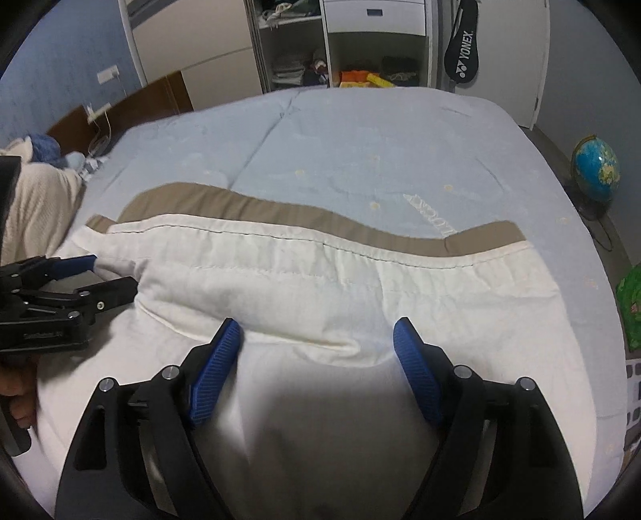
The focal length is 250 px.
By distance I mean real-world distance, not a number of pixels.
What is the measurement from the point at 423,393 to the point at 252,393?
0.075 metres

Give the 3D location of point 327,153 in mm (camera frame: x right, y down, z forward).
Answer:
(13, -170, 361)

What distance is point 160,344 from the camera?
0.114m

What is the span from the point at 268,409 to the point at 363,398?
0.045 metres

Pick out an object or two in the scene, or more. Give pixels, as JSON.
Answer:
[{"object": "knitted cream blanket", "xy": [35, 200]}]

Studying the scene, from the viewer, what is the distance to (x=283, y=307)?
12.6 cm

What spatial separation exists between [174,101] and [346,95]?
71.8 cm

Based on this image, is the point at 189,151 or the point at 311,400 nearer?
the point at 311,400

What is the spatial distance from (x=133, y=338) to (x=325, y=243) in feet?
0.439

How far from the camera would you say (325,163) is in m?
0.344

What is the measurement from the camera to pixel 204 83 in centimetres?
104.7

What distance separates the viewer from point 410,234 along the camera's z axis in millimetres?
238

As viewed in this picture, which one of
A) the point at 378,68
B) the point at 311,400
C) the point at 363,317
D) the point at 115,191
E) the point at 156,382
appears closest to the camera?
the point at 156,382

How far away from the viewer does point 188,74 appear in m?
0.990

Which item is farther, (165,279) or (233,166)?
(233,166)

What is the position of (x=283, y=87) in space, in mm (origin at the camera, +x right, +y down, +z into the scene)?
(-223, -1103, 1275)

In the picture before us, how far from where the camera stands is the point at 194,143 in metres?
0.493

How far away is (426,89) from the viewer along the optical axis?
1.711 ft
